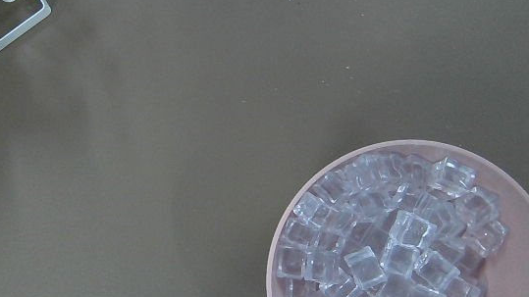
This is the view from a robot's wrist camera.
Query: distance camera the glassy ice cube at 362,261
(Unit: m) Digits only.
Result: 0.349
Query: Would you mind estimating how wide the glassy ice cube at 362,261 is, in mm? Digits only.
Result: 21
